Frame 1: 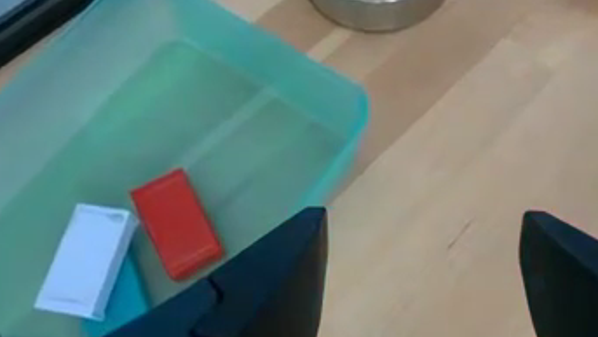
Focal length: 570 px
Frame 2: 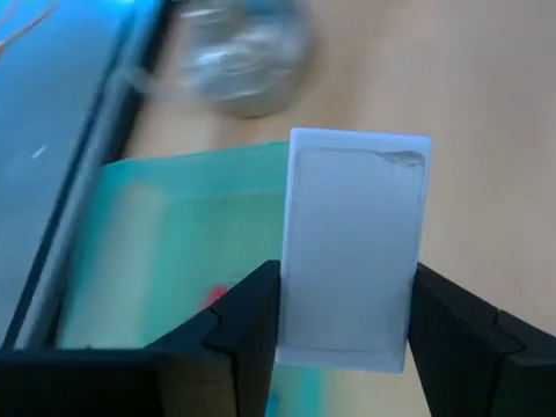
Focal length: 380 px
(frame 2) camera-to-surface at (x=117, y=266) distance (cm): 32.2
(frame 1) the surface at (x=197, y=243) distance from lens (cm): 35.2
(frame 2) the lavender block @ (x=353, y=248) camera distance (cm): 9.2
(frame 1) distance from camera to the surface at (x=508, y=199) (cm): 36.2
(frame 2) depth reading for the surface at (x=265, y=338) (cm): 8.3
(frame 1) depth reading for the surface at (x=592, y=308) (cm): 7.4
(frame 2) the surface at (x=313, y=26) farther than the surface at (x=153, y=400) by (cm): 32.4
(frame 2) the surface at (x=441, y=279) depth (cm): 8.8
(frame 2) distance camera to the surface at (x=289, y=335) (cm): 9.6
